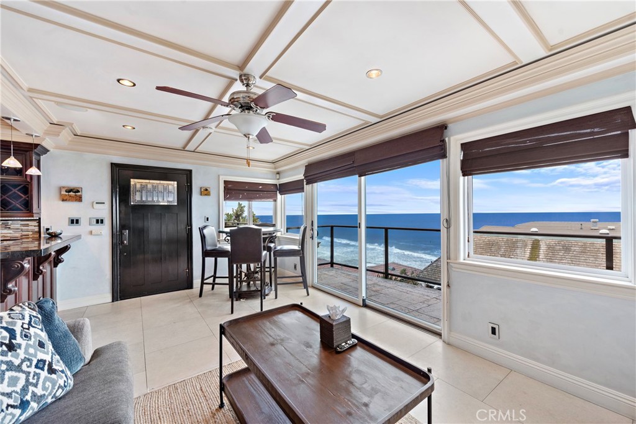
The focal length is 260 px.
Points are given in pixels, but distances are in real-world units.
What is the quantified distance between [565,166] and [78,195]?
18.6ft

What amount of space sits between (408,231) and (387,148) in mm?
1778

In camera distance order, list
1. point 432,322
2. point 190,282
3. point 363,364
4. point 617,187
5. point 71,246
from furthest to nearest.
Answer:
point 190,282, point 71,246, point 432,322, point 617,187, point 363,364

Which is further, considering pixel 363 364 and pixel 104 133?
pixel 104 133

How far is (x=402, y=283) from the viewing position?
471cm

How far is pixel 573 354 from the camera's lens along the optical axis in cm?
189

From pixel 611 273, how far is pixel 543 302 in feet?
1.51

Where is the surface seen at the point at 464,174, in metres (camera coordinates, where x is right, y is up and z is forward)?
(1.42, 0.37, 2.50)

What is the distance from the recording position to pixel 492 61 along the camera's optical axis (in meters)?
1.85

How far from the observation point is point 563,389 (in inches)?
75.5

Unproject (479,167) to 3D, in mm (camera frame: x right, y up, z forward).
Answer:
(1495, 409, 2395)

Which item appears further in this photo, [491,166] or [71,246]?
[71,246]

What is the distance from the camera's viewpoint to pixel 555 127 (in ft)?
6.43

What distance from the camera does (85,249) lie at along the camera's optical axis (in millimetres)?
3762

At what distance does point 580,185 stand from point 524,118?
673 mm

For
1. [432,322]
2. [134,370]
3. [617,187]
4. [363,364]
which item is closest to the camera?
[363,364]

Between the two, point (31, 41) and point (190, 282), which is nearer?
point (31, 41)

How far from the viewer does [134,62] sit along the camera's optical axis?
1825mm

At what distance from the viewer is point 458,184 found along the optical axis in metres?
2.54

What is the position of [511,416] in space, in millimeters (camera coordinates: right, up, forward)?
(1271, -1342, 1695)

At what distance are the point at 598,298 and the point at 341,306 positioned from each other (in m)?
2.60

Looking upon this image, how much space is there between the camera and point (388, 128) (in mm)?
3033

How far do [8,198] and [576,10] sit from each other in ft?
18.3
